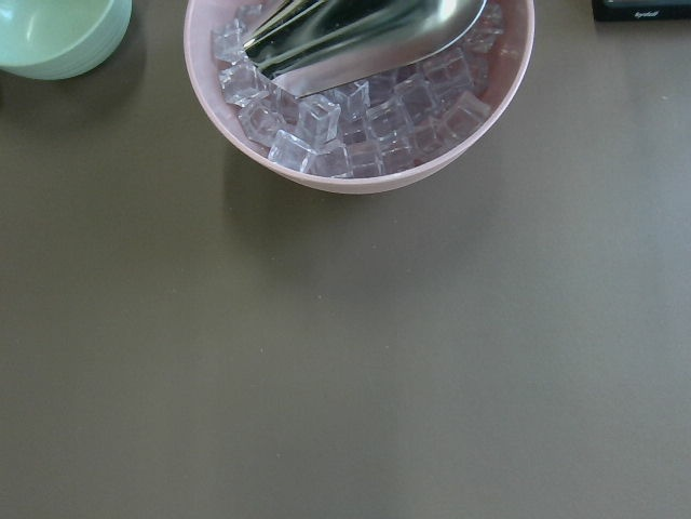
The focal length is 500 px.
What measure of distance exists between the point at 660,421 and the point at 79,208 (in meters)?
0.432

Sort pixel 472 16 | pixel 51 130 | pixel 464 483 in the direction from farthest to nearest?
1. pixel 51 130
2. pixel 464 483
3. pixel 472 16

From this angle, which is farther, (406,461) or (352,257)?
(352,257)

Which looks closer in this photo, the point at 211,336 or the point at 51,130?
the point at 211,336

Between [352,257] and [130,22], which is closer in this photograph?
[352,257]

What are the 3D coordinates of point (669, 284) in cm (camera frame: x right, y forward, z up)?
(21.6, 33.3, -1.8)

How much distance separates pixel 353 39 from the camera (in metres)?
0.299

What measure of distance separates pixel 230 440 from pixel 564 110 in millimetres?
331

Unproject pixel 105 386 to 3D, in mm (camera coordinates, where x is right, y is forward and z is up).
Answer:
(-170, 351, -91)

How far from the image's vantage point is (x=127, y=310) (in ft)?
1.182

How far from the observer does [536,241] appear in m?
0.346

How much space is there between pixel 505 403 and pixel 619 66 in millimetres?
257

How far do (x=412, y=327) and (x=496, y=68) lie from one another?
0.562 ft

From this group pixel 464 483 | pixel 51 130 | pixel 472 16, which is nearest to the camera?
pixel 472 16

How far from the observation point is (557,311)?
335 mm

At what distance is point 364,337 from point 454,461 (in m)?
0.098

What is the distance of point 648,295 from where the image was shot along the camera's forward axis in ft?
1.091

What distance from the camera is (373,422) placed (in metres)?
0.332

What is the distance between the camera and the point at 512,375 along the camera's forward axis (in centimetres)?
33.0

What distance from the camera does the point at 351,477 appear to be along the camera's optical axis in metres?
0.326

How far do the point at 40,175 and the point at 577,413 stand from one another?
0.425m

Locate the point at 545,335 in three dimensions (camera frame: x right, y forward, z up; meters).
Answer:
(0.133, 0.333, -0.052)

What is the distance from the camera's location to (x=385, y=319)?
34.4 cm
